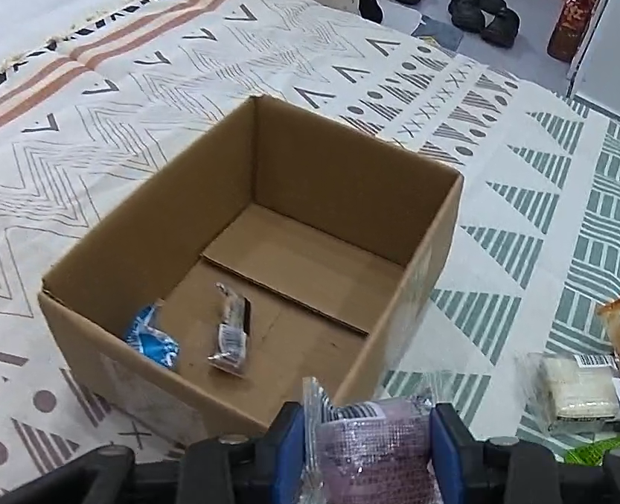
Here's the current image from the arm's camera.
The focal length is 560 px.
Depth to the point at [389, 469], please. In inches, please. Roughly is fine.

Approximately 5 inches.

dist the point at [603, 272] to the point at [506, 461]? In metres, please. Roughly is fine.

Around 0.39 metres, point to point.

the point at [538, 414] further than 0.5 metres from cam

no

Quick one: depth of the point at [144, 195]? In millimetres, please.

289 millimetres.

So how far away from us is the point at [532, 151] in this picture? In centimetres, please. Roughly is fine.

Somewhere near 54 centimetres.

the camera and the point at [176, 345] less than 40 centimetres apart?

yes

